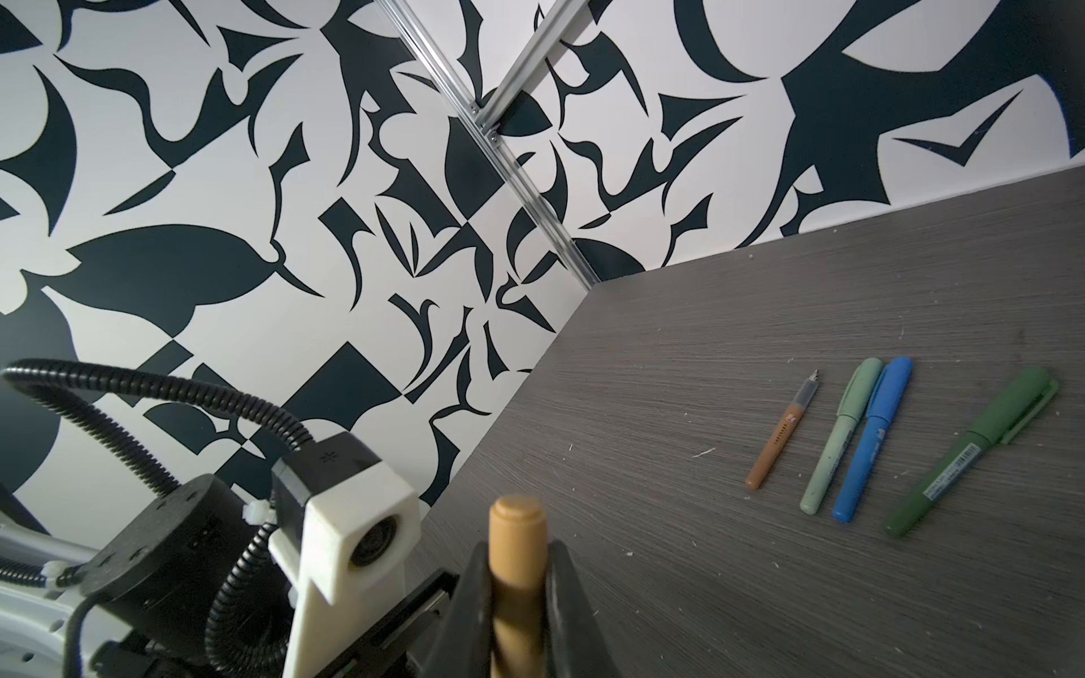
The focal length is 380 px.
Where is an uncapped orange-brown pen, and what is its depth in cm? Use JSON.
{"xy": [780, 433], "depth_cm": 32.7}
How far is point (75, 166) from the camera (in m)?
0.520
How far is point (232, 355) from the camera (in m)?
0.599
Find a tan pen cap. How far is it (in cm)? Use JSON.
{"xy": [516, 524], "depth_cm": 7.7}
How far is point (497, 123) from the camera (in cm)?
75.7
